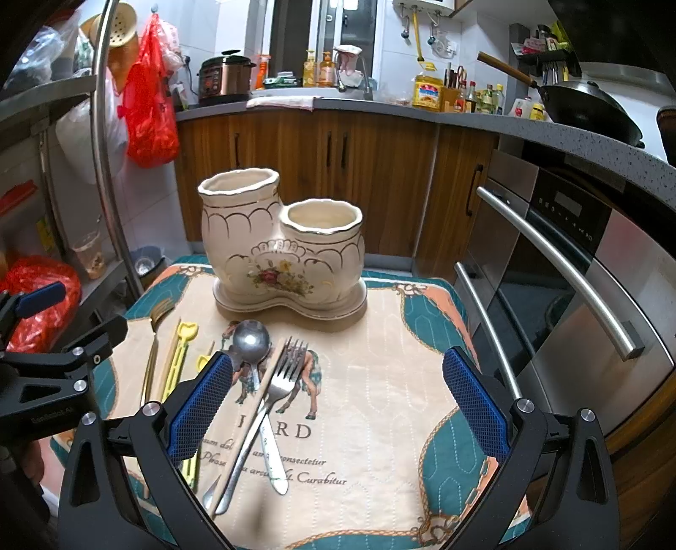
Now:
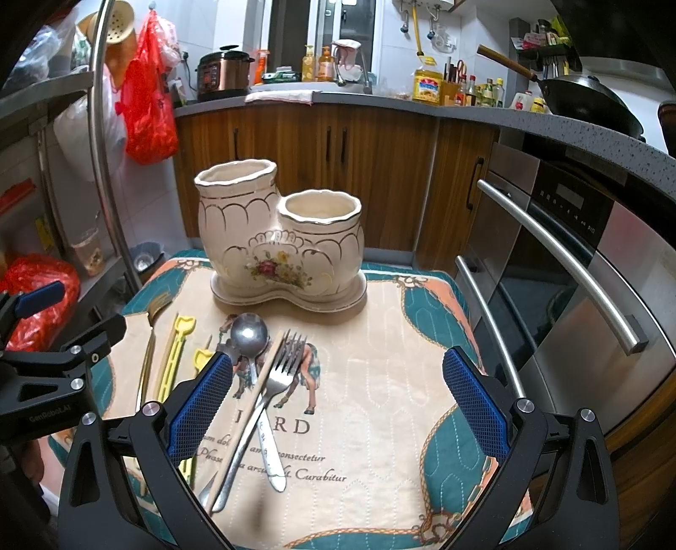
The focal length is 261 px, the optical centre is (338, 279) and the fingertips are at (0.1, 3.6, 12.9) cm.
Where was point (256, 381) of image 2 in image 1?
[259, 387]
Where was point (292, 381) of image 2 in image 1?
[293, 387]
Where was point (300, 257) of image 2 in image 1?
[302, 266]
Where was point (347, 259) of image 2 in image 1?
[347, 268]
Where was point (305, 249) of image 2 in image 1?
[307, 258]
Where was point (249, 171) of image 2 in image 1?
[252, 180]
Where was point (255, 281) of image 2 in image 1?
[257, 288]
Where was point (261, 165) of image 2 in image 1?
[264, 174]
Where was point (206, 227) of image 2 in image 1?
[209, 235]
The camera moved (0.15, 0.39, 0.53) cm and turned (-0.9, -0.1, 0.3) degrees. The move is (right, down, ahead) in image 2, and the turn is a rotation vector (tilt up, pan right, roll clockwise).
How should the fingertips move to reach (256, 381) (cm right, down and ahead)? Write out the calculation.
In image 1: (259, 387)
Lens distortion: small
Corrected for the turn = (259, 387) rotated by (0.9, 0.1, -0.3) degrees = (261, 383)
Disparity in x = 261 − 256 = 5 px, too small to triangulate
Depth ≈ 21.4 cm
Right of the camera ≈ -7.4 cm
Down from the camera ≈ 9.1 cm
From the fingertips = (right, down, depth) − fingertips = (-7.4, 9.1, 21.4) − (0.1, 3.6, 12.9) = (-7.5, 5.5, 8.5) cm
Between the fingers? no
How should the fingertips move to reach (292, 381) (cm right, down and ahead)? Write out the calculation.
In image 1: (293, 387)
Lens distortion: small
Corrected for the turn = (293, 387) rotated by (0.9, 0.1, -0.3) degrees = (294, 382)
Disparity in x = 294 − 292 = 2 px, too small to triangulate
Depth ≈ 22.1 cm
Right of the camera ≈ -4.2 cm
Down from the camera ≈ 9.2 cm
From the fingertips = (right, down, depth) − fingertips = (-4.2, 9.2, 22.1) − (0.1, 3.6, 12.9) = (-4.3, 5.6, 9.2) cm
Between the fingers? no
